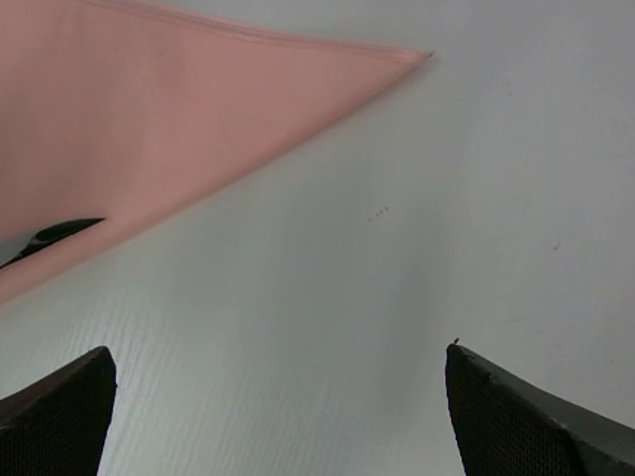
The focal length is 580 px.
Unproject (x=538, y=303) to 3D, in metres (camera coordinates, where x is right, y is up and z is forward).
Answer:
(0.128, -0.038, 0.338)

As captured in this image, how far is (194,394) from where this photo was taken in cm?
32.7

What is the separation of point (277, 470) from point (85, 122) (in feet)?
0.806

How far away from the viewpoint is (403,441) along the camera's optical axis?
32.1 cm

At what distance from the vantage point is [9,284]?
1.119 ft

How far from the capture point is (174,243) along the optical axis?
34.7 cm

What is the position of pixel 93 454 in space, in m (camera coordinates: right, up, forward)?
(-0.052, -0.050, 0.127)

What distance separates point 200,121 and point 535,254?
0.219m

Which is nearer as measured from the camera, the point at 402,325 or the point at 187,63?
the point at 402,325

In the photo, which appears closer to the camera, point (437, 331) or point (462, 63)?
point (437, 331)

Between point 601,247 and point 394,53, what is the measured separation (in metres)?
0.172

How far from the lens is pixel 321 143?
361mm

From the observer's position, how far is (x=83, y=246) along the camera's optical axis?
34.6 centimetres

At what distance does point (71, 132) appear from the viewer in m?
0.363

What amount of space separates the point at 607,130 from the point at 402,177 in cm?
12.8

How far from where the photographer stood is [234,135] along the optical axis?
1.184ft

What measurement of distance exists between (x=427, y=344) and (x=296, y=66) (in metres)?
0.190

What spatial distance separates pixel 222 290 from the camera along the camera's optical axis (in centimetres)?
34.1

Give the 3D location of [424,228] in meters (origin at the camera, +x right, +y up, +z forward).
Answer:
(0.063, 0.005, 0.349)

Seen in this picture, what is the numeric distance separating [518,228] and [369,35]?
153mm

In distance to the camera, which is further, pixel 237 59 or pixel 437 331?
pixel 237 59
